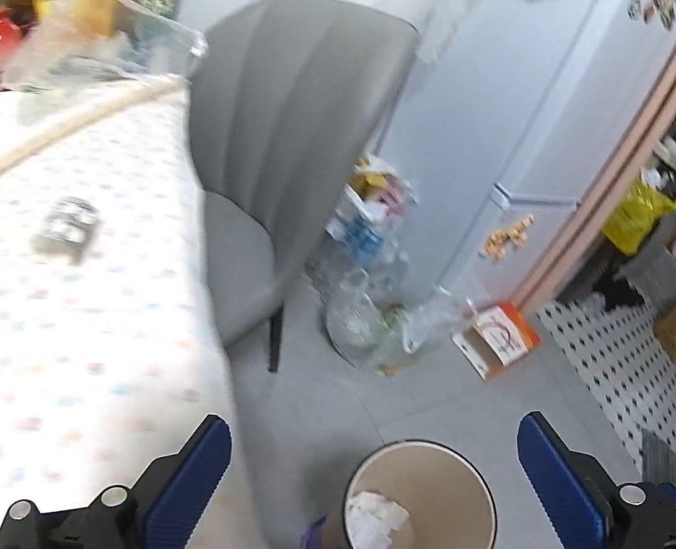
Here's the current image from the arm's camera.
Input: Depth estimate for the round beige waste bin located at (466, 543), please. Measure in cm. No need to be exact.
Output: 47 cm
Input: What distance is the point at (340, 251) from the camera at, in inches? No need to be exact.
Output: 44 in
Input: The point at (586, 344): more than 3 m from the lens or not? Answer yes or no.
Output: no
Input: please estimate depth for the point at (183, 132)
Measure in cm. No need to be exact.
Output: 38 cm
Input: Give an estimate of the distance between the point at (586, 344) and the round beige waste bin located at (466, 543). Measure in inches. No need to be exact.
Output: 55 in
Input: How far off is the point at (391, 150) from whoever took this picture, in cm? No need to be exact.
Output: 122 cm
